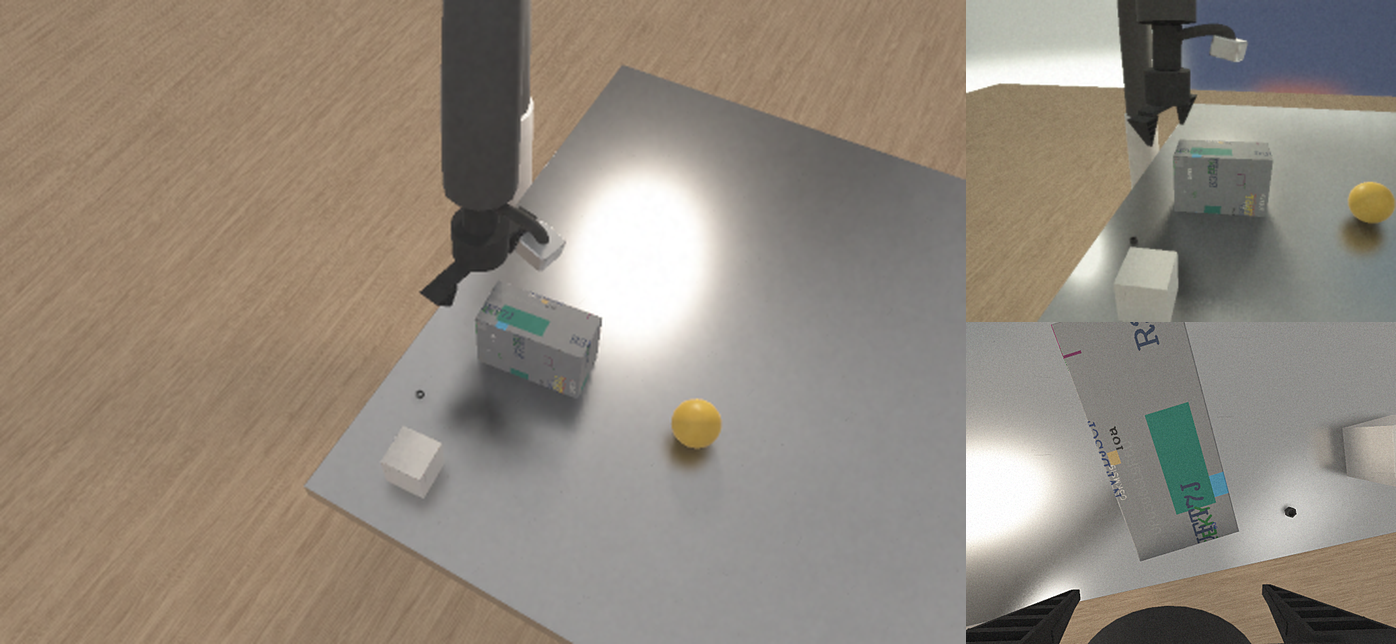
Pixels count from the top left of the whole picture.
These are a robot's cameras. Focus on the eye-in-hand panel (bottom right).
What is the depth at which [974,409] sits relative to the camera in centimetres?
19.8

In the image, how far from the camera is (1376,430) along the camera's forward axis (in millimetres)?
185

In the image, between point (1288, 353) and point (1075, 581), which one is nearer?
point (1288, 353)

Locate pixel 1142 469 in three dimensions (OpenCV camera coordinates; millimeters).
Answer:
(-22, -7, 125)

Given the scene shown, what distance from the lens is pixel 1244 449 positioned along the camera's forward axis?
0.719ft

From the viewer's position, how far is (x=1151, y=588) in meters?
1.207

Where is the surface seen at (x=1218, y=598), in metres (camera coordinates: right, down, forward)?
(0.210, 0.652, 1.244)

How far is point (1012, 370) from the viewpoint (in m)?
0.193

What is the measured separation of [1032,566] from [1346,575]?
157.1 cm

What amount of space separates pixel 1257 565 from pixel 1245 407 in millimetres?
1191

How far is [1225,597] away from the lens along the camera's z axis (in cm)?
124.5

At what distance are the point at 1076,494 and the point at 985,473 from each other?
0.085 m

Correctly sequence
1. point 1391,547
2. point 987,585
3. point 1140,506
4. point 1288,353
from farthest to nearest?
point 1391,547 → point 987,585 → point 1288,353 → point 1140,506

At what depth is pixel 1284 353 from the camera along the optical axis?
0.668 ft

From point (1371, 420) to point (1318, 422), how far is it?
0.055 m

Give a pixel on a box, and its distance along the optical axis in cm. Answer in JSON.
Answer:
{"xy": [1150, 430], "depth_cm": 12.1}

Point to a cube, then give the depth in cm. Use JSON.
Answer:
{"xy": [1372, 450], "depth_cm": 19.4}

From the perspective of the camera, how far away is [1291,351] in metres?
0.204

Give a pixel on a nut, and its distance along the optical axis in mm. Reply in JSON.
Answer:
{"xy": [1291, 514], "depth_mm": 234}
